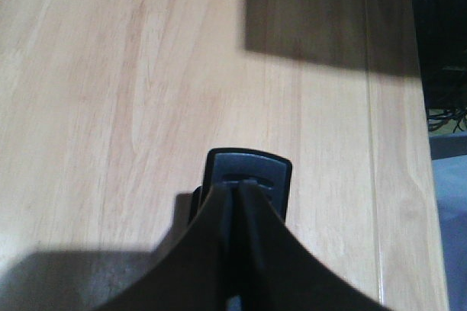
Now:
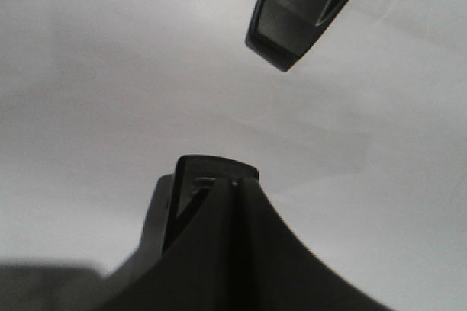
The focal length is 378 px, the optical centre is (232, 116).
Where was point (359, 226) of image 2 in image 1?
[370, 207]
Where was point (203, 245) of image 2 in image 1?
on the gripper
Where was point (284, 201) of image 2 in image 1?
[301, 186]
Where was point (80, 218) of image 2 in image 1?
[133, 201]
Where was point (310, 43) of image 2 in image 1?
moved
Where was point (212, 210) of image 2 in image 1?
on the gripper
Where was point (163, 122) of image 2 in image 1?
[196, 122]
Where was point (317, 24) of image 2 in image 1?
moved
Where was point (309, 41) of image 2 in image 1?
moved
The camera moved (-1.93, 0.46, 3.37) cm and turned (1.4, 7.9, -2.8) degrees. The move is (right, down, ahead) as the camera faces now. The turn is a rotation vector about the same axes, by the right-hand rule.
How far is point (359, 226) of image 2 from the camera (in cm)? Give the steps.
Match in image 1: (370, 207)
Lens distortion: small
Without the rotation = (370, 207) rotated by (-1.4, -7.9, 2.8) degrees = (310, 218)
Shift in x = 310 - 359 = -49 px
Pixels from centre = 310 - 232 = 78 px
Depth = (focal length × move right - pixels from centre × move ahead) / shift = (378 × (-1.93) - 78 × 3.37) / (-49) = (-729.54 - 262.86) / (-49) = -992.4 / (-49) = 20.3 cm
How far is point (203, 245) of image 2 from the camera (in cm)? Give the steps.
Match in image 1: it moves with the camera, so can't triangulate
Depth ≈ 8.1 cm
